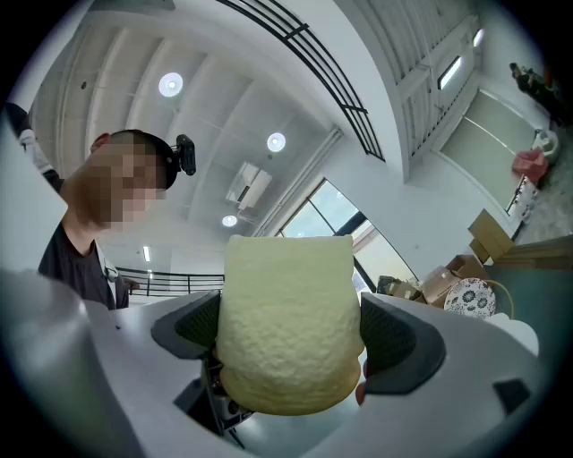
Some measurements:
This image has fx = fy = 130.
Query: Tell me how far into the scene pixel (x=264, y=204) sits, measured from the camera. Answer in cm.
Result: 557.2 cm
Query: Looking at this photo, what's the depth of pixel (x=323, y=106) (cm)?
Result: 266.7 cm
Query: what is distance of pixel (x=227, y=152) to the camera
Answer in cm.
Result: 382.2 cm
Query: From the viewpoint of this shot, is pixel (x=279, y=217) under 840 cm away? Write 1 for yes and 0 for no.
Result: 1
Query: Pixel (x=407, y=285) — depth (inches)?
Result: 69.5 in
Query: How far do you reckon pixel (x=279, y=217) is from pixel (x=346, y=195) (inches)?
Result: 95.6 in
